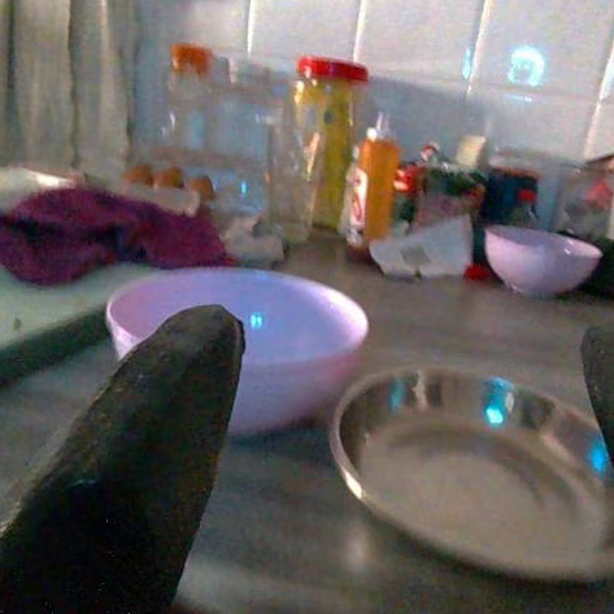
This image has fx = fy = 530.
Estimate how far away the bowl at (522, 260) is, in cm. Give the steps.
True size ≈ 12.2 cm
Edges: (486, 253), (589, 273)
Size in the image = √((589 − 486)² + (273 − 253)²) = 105 px
Distance = focal length × true size / size in the image = 530 × 12.2 / 105 = 61.6 cm
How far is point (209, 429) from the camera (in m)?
0.08
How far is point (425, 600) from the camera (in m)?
0.20
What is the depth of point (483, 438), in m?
0.30
